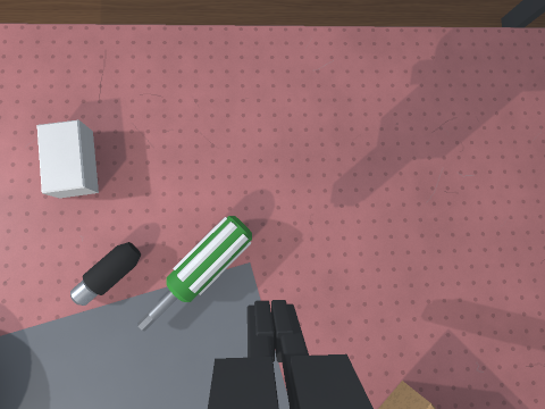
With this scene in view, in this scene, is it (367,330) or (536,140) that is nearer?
(367,330)

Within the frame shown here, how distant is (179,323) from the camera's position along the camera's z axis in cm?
21.4

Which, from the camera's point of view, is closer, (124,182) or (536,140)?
(124,182)

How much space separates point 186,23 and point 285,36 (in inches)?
42.06

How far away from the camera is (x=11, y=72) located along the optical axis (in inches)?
8.72

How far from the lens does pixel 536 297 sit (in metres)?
0.247

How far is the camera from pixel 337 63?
253 millimetres

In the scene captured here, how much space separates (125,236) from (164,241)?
0.027m

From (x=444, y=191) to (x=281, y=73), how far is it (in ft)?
0.502

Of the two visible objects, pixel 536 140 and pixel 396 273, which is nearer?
pixel 396 273

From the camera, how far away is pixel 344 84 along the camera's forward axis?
0.252 metres

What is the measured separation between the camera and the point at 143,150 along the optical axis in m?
0.226

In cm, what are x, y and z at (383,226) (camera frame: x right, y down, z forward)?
(8.1, 1.6, 24.0)

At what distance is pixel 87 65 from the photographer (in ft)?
0.752

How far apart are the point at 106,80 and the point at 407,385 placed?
302 millimetres

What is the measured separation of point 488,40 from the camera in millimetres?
272

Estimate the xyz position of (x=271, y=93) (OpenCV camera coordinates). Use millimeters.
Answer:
(-1, -84, 244)
